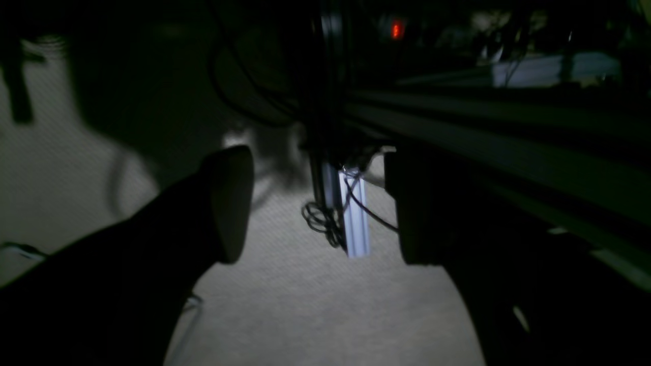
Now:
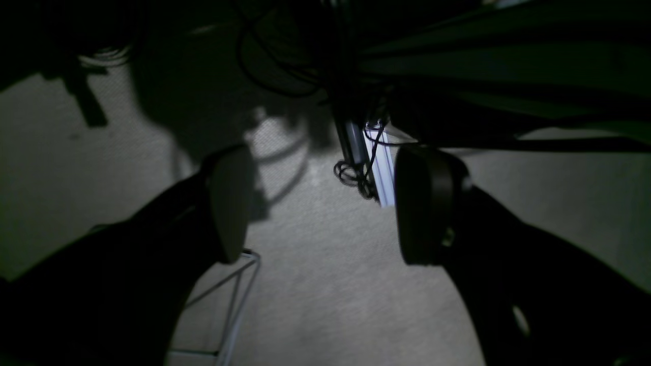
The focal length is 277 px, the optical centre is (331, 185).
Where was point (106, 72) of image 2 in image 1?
[44, 62]
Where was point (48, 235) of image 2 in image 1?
out of view
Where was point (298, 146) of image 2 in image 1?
[264, 178]
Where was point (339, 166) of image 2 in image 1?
[309, 208]
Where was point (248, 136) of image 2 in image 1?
hidden
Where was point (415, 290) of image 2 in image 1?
[373, 349]
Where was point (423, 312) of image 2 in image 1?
out of view
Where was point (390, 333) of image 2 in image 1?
out of view
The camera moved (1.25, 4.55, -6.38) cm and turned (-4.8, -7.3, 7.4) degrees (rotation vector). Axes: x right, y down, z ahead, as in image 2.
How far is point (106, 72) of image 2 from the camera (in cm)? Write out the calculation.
Same point in image 1: (44, 62)
Lens distortion: too large to triangulate
Depth ~ 53.6 cm
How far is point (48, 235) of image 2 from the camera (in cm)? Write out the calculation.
Same point in image 1: out of view, so can't triangulate
Depth ~ 64.8 cm
